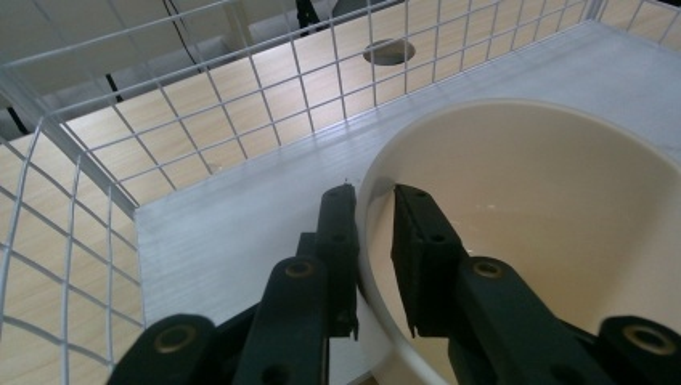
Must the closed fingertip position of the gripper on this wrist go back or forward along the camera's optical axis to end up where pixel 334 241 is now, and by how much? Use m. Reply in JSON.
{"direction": "back", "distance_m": 0.034}

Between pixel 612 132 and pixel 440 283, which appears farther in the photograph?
pixel 612 132

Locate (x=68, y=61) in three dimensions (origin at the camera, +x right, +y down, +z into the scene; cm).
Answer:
(-98.4, -47.4, 124.9)

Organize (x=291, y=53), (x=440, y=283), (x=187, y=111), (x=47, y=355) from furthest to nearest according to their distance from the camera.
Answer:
1. (x=291, y=53)
2. (x=187, y=111)
3. (x=47, y=355)
4. (x=440, y=283)

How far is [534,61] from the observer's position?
272 millimetres

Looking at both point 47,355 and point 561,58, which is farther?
point 561,58

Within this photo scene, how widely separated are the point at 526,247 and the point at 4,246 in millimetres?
205

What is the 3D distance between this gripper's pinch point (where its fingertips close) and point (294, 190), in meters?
0.109

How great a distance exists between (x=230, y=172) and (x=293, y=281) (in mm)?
178

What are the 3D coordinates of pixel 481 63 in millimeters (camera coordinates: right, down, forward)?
(113, -104, 279)

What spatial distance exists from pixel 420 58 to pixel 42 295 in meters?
0.326

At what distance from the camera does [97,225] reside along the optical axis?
234 mm

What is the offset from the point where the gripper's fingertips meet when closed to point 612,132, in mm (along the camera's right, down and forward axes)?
(86, -29, 8)

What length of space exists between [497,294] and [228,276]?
5.93 inches

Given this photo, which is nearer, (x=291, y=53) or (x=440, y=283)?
(x=440, y=283)

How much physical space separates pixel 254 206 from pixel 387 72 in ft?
0.571

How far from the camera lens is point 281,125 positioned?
10.66 inches

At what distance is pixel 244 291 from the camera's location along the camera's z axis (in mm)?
176

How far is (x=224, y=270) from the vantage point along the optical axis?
7.29 inches

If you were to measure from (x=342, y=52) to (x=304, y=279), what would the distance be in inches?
12.15

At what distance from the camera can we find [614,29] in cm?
28.7

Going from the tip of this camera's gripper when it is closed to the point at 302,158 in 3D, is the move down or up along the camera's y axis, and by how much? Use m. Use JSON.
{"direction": "up", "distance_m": 0.031}

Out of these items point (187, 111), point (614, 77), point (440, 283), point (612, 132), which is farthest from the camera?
point (187, 111)

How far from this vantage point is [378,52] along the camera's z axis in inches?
12.92

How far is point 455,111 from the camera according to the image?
0.131m

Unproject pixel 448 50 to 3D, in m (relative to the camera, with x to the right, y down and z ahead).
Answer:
(0.097, -0.128, 0.313)

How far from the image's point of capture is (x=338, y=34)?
36.0 centimetres
